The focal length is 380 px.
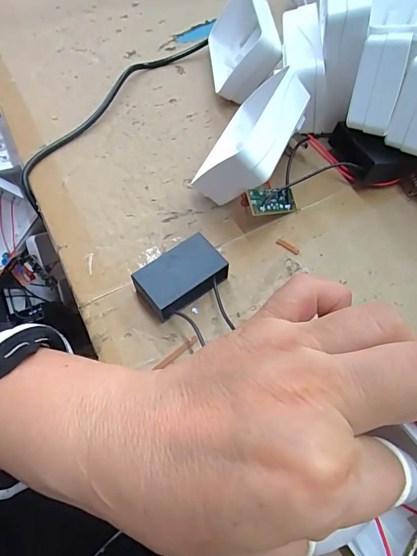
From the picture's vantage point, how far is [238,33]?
339mm

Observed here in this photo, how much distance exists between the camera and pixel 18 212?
16.48 inches

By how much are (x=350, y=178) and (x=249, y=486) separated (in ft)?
0.73

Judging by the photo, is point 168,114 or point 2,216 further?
point 2,216

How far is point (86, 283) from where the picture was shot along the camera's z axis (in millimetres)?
228

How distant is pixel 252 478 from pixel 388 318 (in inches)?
2.59

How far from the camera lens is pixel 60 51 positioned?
359 mm

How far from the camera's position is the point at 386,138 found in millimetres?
245

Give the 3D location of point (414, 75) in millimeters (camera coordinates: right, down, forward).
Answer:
(119, -117, 219)

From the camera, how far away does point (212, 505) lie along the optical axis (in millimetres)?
108

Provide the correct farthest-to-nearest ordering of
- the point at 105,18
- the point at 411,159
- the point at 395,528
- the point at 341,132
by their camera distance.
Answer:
the point at 105,18 → the point at 341,132 → the point at 411,159 → the point at 395,528

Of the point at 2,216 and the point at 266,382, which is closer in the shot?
the point at 266,382

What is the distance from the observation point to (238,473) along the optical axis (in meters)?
0.11

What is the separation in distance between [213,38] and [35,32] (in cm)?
18.3

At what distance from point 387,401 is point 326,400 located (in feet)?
0.06

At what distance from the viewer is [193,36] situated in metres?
0.38

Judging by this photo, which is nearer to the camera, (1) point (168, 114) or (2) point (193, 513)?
(2) point (193, 513)

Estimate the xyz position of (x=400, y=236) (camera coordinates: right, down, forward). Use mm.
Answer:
(123, -27, 244)

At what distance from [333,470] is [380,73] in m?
0.22

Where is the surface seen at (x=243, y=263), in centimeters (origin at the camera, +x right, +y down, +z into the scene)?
(2.2, -0.9, 23.6)

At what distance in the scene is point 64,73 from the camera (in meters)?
0.34

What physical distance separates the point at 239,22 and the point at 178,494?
363 millimetres

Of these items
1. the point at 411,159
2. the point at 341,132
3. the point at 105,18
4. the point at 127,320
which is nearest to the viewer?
the point at 127,320
